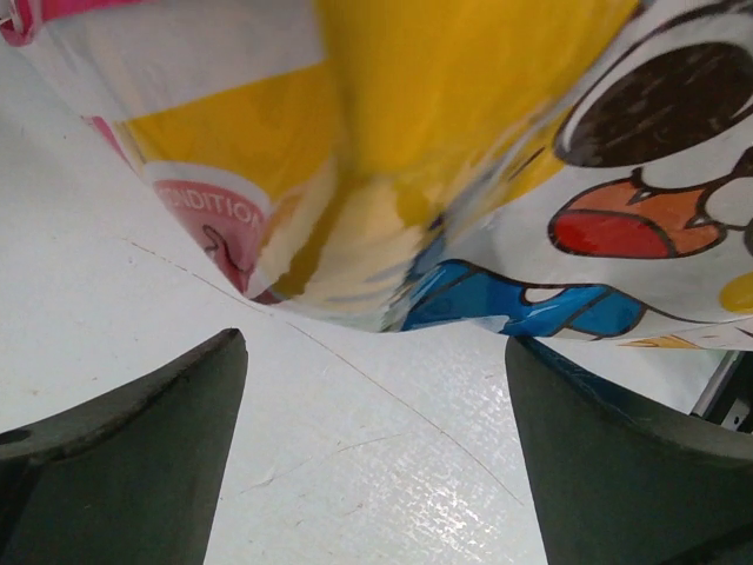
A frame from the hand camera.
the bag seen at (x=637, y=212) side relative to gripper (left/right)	right
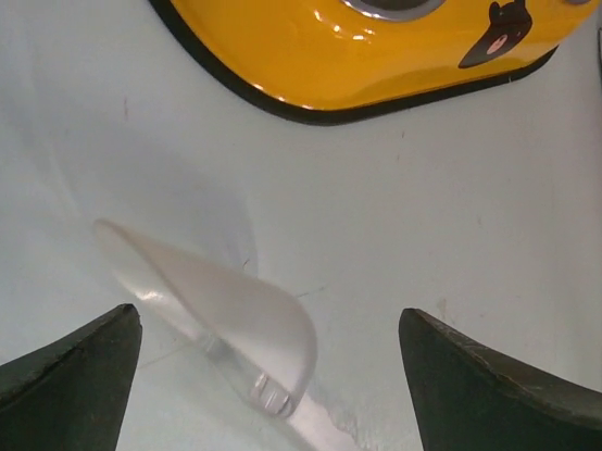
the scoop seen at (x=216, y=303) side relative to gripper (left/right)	left
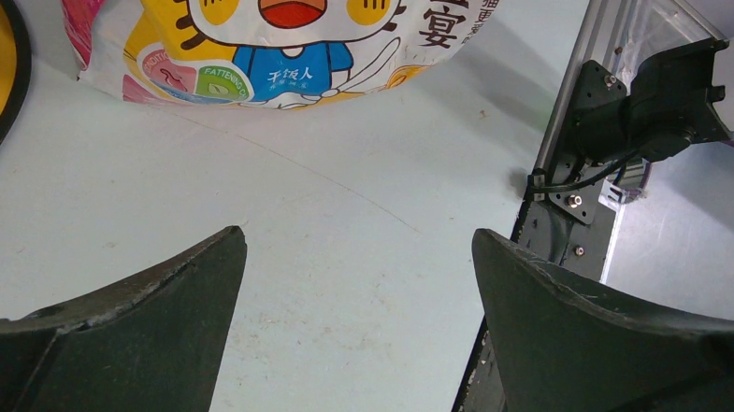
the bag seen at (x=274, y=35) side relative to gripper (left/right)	left
